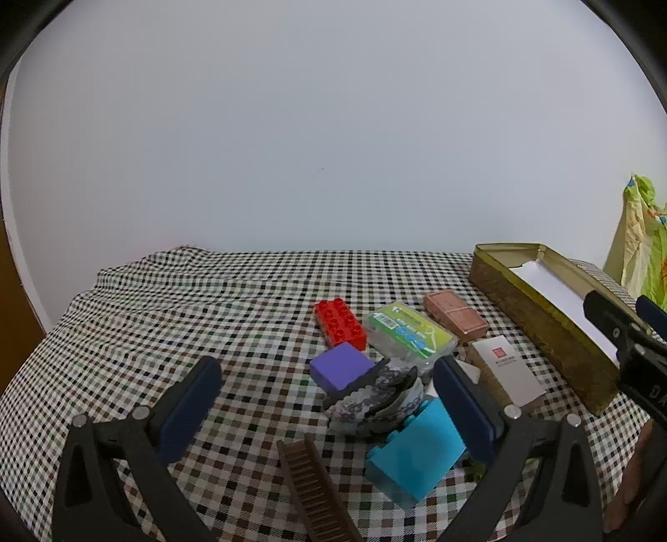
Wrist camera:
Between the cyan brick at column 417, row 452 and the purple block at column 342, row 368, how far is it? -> Somewhere around 8.9 centimetres.
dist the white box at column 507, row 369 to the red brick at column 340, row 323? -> About 15.6 centimetres, straight-line.
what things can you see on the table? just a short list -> toy bricks, a purple block, a clear plastic case, small boxes, a bundled patterned cloth item, a brown ridged strip, a big tray-like box
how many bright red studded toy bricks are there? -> one
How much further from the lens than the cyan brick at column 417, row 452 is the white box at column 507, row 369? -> 4.5 centimetres, approximately.
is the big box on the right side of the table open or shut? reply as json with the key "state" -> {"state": "open"}
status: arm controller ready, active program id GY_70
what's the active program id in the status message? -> GY_70
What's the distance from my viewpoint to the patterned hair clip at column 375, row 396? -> About 15.1 centimetres.
